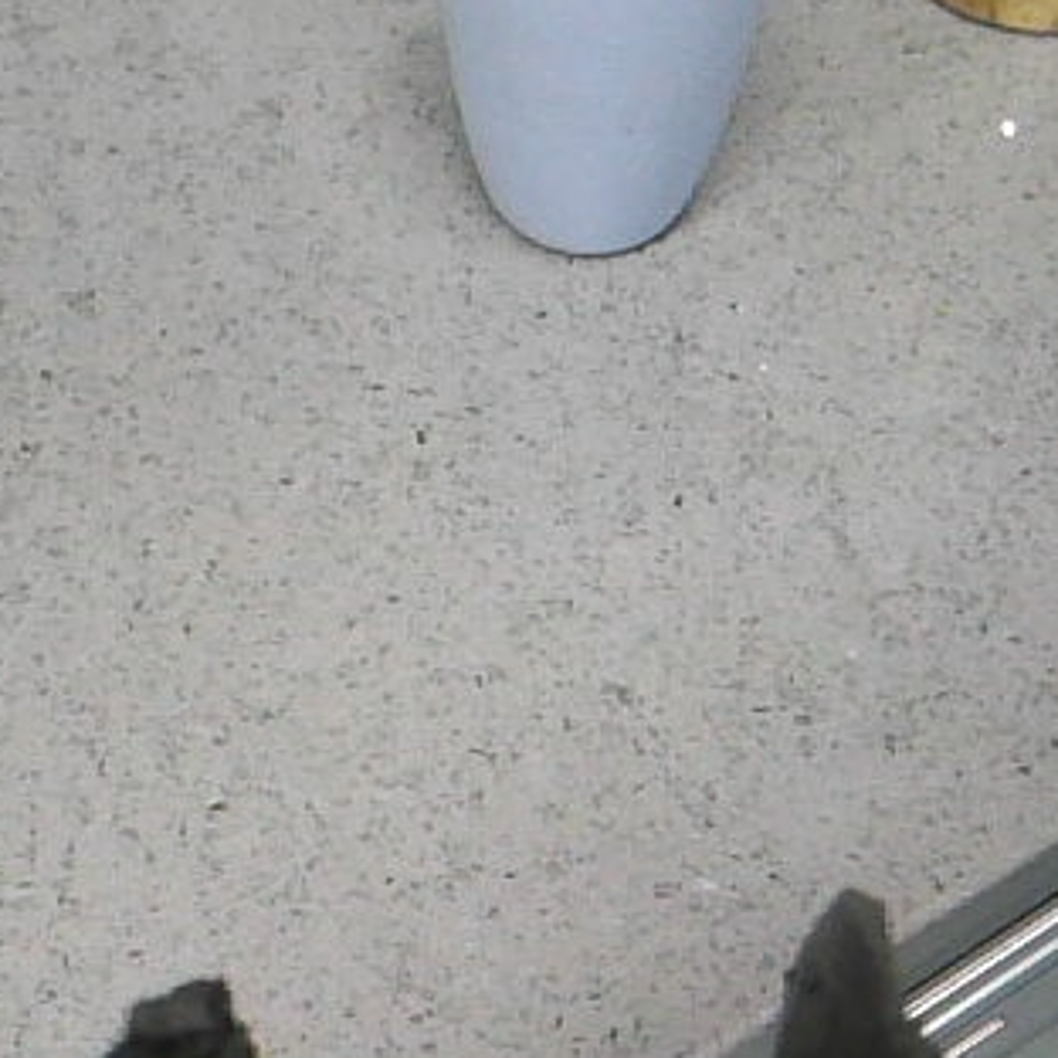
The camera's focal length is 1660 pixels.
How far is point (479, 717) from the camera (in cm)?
35.8
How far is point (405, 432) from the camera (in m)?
0.391
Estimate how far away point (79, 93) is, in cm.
43.8
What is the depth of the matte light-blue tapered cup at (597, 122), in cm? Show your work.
Real size: about 6.1 cm
Opposite edges: (462, 122), (727, 122)
Apparent size = 727 - 462 = 265 px
Depth = focal length * real size / apparent size = 1660 * 6.1 / 265 = 38.2 cm
